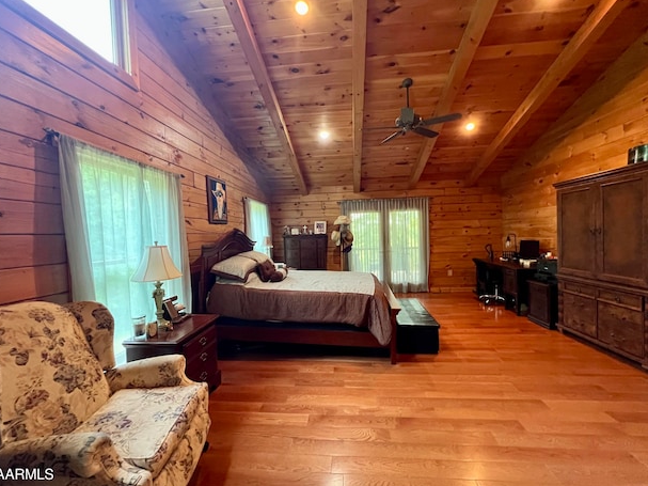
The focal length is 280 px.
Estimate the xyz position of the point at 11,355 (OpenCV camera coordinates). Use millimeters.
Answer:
(-1338, 480, 1191)

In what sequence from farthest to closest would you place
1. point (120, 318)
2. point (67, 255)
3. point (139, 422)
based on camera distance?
point (120, 318) > point (67, 255) > point (139, 422)

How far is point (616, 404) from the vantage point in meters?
2.05

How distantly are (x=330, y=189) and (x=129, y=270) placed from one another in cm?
454

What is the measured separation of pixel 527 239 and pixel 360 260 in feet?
10.2

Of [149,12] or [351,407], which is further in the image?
[149,12]

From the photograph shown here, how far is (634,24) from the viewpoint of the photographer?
279 cm

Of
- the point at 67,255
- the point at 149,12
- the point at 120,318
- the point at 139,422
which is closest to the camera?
the point at 139,422

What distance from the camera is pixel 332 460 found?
5.37 ft

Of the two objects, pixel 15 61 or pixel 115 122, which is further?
pixel 115 122

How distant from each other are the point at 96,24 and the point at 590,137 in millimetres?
5468

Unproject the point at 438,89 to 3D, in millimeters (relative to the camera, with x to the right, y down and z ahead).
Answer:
(1466, -1968, 3504)

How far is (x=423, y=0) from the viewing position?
257 cm

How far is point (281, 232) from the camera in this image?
6322 millimetres

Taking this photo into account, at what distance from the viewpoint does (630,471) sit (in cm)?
150

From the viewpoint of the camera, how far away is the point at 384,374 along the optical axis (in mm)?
2587

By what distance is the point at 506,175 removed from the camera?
5.59 m

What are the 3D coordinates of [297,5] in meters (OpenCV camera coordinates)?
(-0.25, -2.22, 2.56)

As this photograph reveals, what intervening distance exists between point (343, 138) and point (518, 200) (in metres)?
3.60

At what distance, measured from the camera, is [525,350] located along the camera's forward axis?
298 cm

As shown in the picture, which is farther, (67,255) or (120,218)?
(120,218)

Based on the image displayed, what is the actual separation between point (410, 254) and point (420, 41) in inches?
157

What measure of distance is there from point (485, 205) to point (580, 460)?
509cm
